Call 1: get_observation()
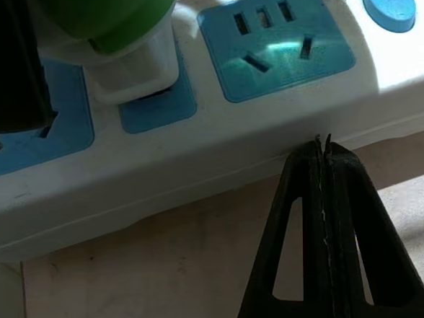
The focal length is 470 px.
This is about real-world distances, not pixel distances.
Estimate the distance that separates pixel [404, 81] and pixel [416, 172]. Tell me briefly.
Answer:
From pixel [404, 81] to pixel [416, 172] it is 56 mm.
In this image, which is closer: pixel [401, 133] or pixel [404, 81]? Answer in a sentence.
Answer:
For pixel [401, 133] versus pixel [404, 81], closer to the camera is pixel [404, 81].
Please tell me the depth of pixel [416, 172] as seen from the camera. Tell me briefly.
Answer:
The camera sees pixel [416, 172] at a depth of 178 mm.
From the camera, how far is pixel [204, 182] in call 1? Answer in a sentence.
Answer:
The z-distance from the camera to pixel [204, 182] in call 1 is 149 mm.
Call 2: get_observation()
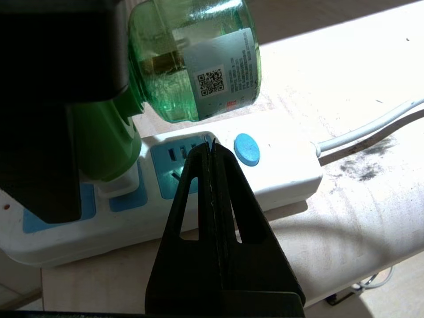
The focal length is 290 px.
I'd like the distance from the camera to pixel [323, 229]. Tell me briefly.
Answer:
Pixel [323, 229] sits 203 mm from the camera.
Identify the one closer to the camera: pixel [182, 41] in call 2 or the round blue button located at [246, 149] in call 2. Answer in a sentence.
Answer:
From the camera's viewpoint, the closer of pixel [182, 41] in call 2 and the round blue button located at [246, 149] in call 2 is pixel [182, 41] in call 2.
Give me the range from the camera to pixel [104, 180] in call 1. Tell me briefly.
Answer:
The depth of pixel [104, 180] in call 1 is 135 mm.
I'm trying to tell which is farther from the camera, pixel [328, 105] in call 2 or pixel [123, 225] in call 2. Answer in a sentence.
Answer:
Between pixel [123, 225] in call 2 and pixel [328, 105] in call 2, the one that lies farther from the camera is pixel [328, 105] in call 2.
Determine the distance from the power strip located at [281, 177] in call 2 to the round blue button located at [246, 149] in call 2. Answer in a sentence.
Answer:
The Euclidean distance from the power strip located at [281, 177] in call 2 to the round blue button located at [246, 149] in call 2 measures 26 mm.
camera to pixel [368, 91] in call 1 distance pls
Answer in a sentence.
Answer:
The picture puts pixel [368, 91] in call 1 at a depth of 134 mm.
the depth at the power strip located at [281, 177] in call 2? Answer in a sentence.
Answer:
The distance between the lens and the power strip located at [281, 177] in call 2 is 176 mm.
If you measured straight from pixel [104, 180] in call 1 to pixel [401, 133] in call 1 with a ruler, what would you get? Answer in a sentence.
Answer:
From pixel [104, 180] in call 1 to pixel [401, 133] in call 1 it is 99 mm.
